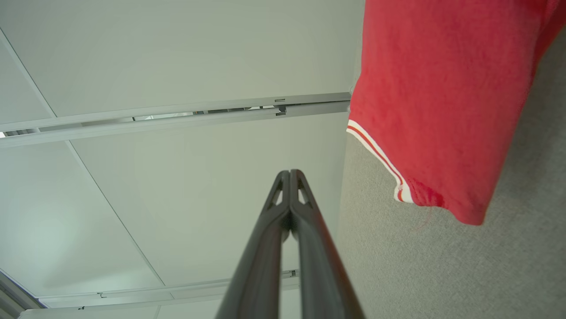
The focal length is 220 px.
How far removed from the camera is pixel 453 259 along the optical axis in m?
0.198

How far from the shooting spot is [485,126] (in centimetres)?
11.6

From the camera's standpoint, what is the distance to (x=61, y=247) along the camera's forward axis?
0.971 metres

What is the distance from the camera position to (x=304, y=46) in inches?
26.37

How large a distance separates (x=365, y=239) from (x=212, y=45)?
0.653 meters

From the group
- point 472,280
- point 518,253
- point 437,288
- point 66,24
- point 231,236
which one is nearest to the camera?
point 518,253

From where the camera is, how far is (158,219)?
0.932 meters

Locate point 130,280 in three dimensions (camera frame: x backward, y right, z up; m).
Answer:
(-1.143, -0.817, -0.659)

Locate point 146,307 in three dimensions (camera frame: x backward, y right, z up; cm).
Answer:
(-117.3, -75.3, -82.8)

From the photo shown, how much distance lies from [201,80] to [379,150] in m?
0.654

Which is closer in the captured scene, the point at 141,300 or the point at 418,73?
the point at 418,73

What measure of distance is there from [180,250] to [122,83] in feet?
2.575

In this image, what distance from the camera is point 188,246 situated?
104.2cm

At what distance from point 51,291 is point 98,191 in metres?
0.951

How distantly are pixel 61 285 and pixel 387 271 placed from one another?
168.8 centimetres

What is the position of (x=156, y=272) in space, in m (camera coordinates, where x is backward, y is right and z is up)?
(-1.128, -0.659, -0.600)

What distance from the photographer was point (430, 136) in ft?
0.472

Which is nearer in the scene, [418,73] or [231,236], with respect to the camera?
[418,73]

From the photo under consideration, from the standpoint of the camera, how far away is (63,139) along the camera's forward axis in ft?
2.296

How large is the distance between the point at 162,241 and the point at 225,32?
3.060 feet

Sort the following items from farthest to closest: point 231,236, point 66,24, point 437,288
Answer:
point 231,236
point 66,24
point 437,288

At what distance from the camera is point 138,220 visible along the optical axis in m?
0.926

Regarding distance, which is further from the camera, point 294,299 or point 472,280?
point 294,299
